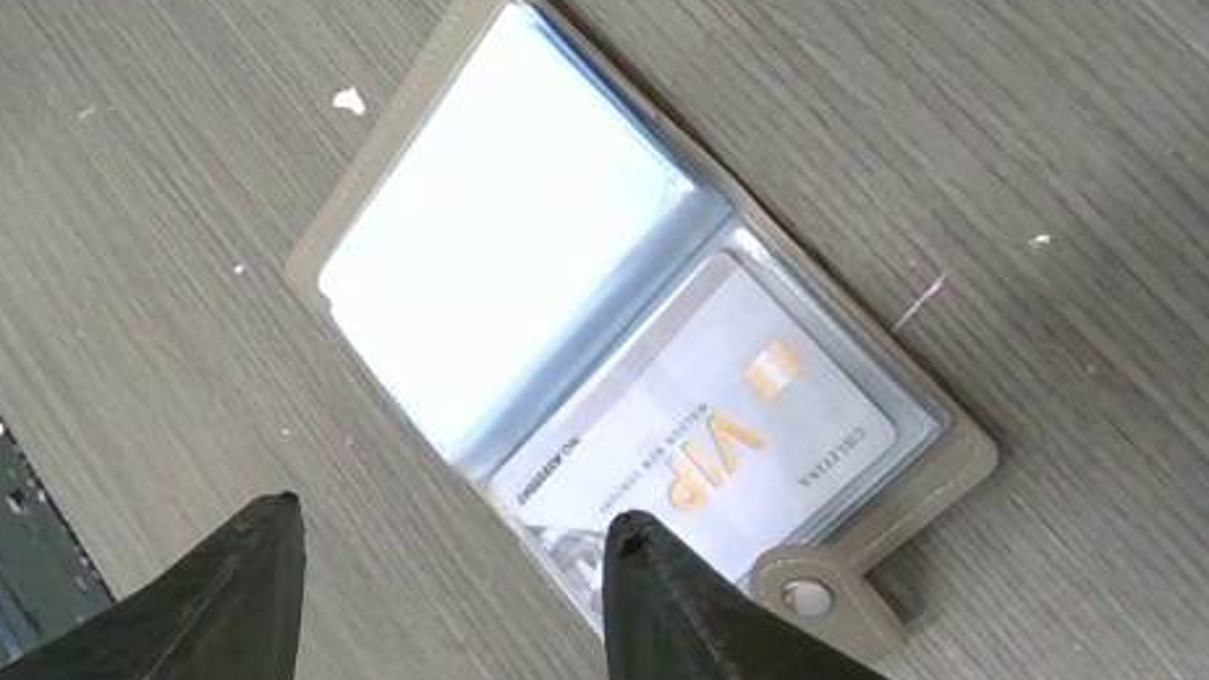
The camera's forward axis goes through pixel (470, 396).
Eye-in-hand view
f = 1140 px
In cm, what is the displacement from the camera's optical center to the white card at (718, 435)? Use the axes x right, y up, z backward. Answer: 5.4, -0.9, -24.6
